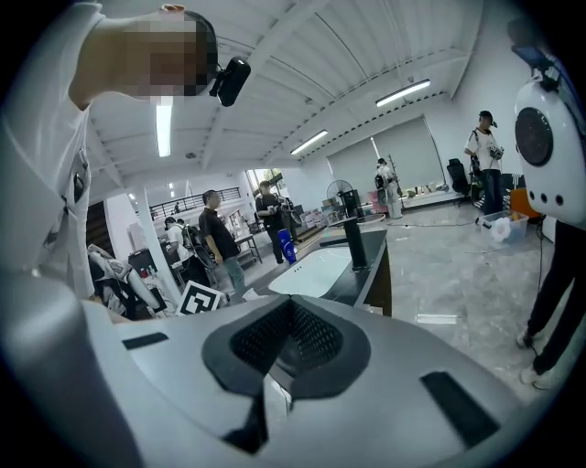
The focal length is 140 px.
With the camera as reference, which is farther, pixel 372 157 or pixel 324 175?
pixel 324 175

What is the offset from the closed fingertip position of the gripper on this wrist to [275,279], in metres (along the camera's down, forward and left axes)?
(0.180, 0.511, 0.075)

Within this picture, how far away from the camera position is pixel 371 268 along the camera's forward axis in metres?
0.417

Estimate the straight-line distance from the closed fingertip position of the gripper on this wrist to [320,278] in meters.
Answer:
0.549

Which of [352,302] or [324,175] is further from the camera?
[324,175]

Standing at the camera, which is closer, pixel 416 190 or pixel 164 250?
pixel 164 250

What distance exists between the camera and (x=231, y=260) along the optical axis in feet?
5.248

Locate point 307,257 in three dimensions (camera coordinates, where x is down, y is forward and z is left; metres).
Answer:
(0.164, 0.790, -0.084)

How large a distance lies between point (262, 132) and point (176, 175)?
227.4cm

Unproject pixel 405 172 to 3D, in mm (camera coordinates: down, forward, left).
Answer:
(-1721, 3311, -3391)

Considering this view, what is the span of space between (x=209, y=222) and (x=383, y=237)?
1689 millimetres

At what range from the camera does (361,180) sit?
431.2 centimetres

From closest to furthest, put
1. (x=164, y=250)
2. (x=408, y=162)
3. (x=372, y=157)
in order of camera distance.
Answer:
(x=164, y=250), (x=408, y=162), (x=372, y=157)

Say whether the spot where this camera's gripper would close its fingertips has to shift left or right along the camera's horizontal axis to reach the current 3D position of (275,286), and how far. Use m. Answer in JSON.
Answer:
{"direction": "left", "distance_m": 0.069}

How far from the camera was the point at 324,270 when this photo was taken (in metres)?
0.653

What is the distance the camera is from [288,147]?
3.519 meters

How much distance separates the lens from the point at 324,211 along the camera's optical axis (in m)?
4.806

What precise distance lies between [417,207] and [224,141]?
17.312 ft

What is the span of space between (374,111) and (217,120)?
3.764 metres

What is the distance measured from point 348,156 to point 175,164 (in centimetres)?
507.7

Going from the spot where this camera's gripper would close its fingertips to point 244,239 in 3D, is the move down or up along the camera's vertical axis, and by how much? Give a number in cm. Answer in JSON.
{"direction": "down", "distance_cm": 17.9}

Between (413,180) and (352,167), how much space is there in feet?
6.665

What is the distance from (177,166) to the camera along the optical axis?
8.382 feet

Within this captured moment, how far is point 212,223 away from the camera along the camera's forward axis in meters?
1.513

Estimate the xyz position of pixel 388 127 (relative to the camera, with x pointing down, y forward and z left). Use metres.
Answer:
(-2.992, 3.009, -2.814)

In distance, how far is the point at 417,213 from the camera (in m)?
2.901

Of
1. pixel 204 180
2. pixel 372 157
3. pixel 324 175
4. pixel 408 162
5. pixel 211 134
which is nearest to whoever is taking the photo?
pixel 211 134
